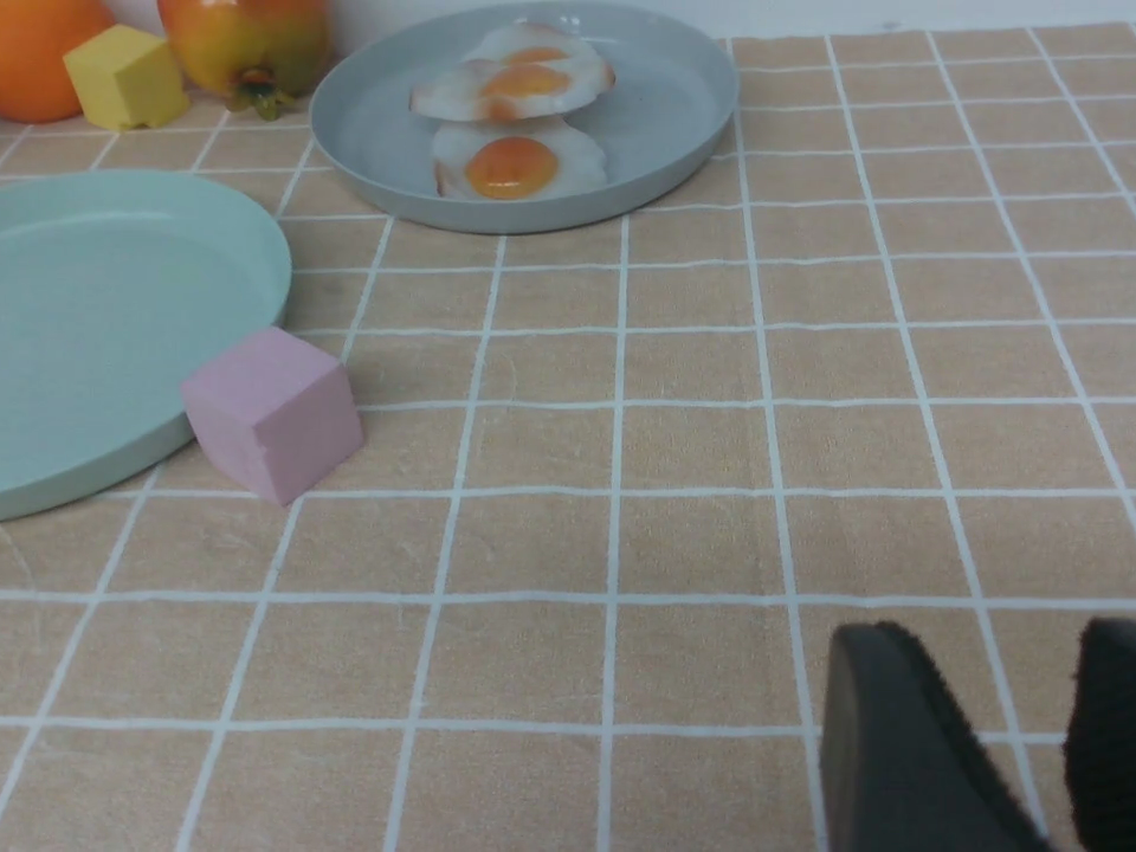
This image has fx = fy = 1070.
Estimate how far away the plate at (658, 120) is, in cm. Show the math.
True size ≈ 18.5 cm
Edges: (313, 131), (736, 104)
Apparent size = √((736 - 313)² + (131 - 104)²) = 424 px
Distance from the camera = focal length × true size / apparent size = 1070 × 18.5 / 424 = 46.7 cm
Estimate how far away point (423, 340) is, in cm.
38.0
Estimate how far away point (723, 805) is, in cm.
24.6
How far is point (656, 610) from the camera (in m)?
0.287
